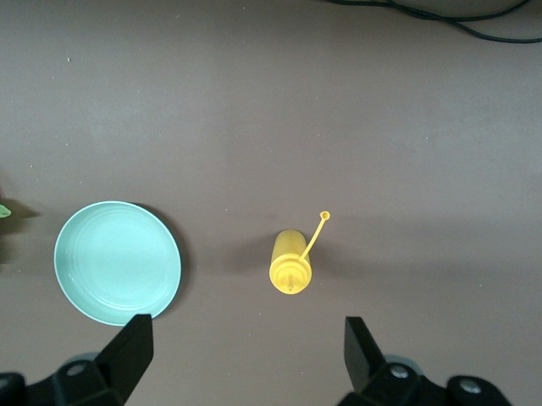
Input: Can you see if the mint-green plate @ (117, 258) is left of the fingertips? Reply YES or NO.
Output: YES.
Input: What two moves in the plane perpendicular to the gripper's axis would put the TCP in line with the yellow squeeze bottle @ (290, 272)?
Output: Right by 3.2 centimetres and down by 3.8 centimetres.
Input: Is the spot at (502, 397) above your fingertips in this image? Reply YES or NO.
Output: NO.
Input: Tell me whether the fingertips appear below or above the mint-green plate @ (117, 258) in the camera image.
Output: Below.
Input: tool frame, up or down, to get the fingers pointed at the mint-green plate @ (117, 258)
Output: Down.
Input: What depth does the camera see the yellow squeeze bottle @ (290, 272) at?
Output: Around 35.9 centimetres.
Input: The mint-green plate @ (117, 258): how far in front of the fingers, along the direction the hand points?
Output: Around 35.2 centimetres.
